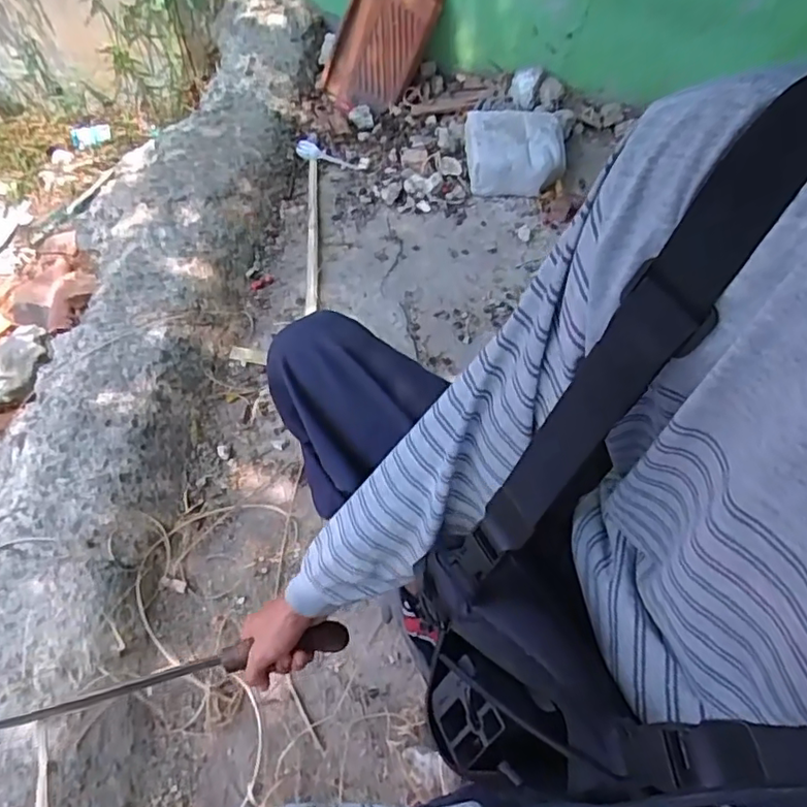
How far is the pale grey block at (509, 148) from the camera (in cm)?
144.4
